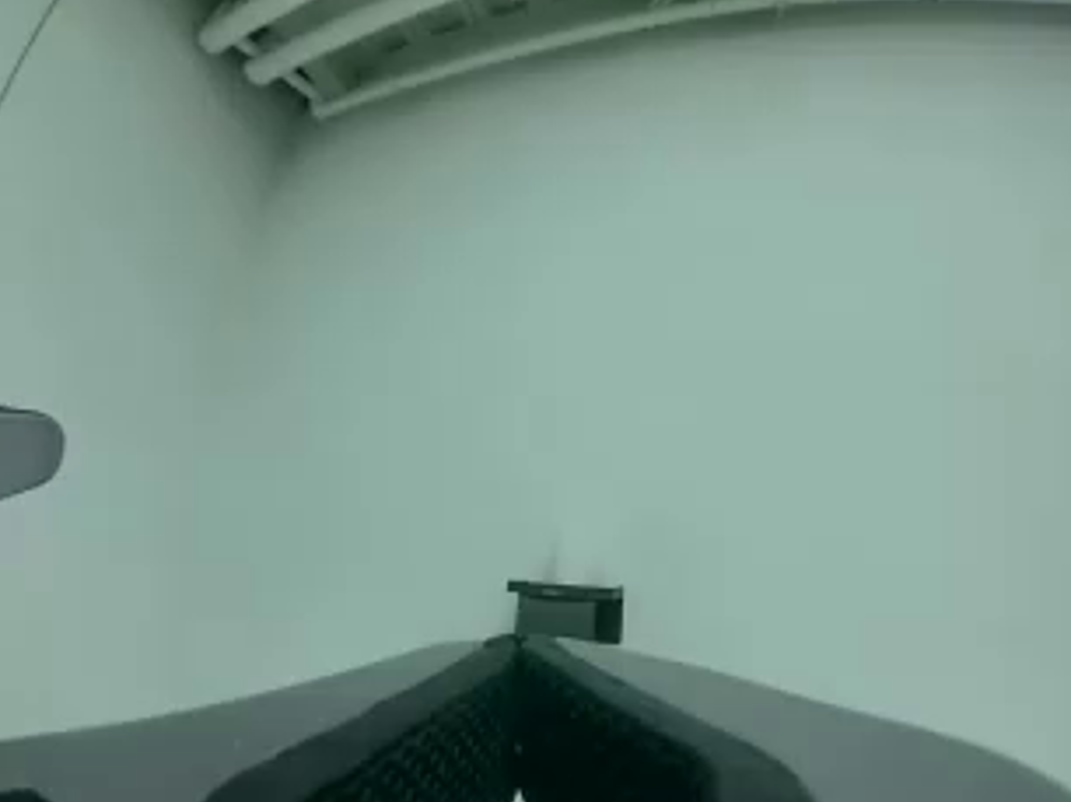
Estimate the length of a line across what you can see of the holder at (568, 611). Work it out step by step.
Actual span: about 16.9 cm
Edges: (517, 608), (622, 615)
Span in the image = sqrt((622 - 517)^2 + (615 - 608)^2) = 105 px
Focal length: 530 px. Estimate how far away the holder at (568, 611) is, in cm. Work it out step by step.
Depth = focal length * actual span / span in the image = 530 * 16.9 / 105 = 85.3 cm
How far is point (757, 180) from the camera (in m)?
1.012
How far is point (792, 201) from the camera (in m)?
0.972
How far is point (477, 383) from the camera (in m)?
1.055
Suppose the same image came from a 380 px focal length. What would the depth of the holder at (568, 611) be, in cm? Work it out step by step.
Depth = focal length * actual span / span in the image = 380 * 16.9 / 105 = 61.2 cm
